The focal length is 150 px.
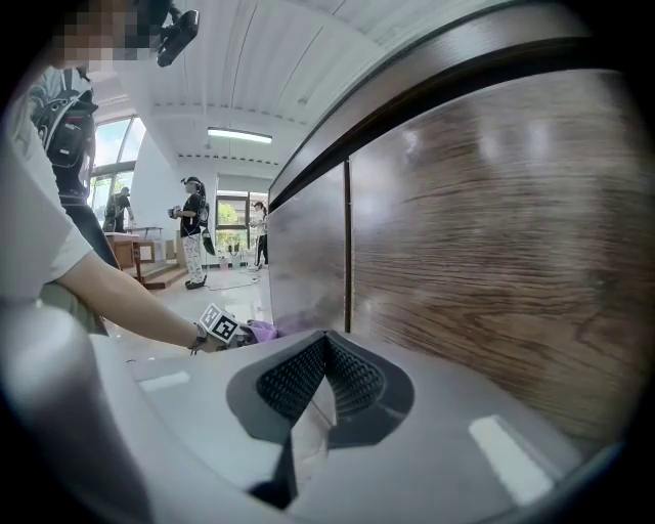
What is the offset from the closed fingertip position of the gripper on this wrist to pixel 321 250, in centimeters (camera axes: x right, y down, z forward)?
(0.1, -5.7, 9.9)

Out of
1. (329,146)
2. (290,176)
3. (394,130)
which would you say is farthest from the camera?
(290,176)

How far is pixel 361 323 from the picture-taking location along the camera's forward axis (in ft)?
0.491

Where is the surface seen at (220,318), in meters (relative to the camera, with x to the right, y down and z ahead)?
(-0.269, 0.167, 0.331)

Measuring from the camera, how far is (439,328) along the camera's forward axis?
85mm

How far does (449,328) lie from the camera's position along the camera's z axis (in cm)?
7.9

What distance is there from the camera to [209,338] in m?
0.301

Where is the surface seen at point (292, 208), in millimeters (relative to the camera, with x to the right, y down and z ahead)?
(-66, -86, 285)

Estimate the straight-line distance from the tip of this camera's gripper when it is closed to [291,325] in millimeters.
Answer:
275

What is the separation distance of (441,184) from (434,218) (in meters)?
0.022

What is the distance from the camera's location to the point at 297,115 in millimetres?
2179

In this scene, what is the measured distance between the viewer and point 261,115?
2.042 meters

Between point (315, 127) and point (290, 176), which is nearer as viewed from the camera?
point (315, 127)

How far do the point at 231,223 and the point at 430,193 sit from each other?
4709 mm

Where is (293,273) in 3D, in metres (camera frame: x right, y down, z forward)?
(-0.066, 0.040, 0.299)

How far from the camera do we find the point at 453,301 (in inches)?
3.05

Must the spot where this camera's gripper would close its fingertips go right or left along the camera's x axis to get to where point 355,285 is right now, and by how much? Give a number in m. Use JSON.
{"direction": "right", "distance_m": 0.037}

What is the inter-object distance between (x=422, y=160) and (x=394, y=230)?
2.18 inches

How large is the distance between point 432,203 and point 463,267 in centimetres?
4.5

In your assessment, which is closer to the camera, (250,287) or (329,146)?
(329,146)

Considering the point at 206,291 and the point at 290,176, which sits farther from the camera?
the point at 206,291

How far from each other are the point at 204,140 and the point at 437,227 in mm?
4333

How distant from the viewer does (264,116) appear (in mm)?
2071

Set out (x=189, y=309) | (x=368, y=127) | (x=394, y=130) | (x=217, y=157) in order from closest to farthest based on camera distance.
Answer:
(x=394, y=130) → (x=368, y=127) → (x=189, y=309) → (x=217, y=157)

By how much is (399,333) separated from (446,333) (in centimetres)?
3.9

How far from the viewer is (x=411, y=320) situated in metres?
0.103

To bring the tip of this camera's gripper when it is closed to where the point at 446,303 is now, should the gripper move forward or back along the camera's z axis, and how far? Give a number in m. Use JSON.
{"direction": "back", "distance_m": 0.025}
